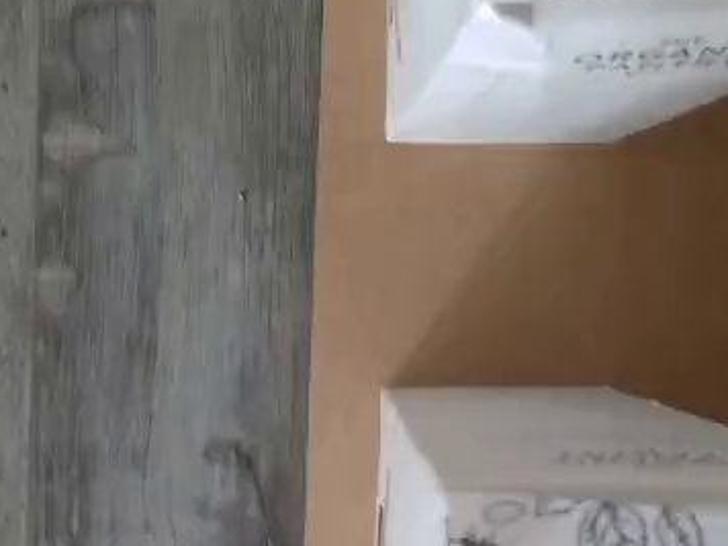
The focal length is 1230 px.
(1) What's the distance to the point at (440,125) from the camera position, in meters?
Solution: 0.306 m
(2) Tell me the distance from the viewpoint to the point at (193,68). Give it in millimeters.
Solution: 416 mm
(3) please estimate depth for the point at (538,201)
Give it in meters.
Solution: 0.350 m
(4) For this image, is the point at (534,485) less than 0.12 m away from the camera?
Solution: No
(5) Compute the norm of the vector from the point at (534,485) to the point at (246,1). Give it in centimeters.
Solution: 28.6 cm
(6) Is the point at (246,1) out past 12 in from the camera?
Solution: Yes
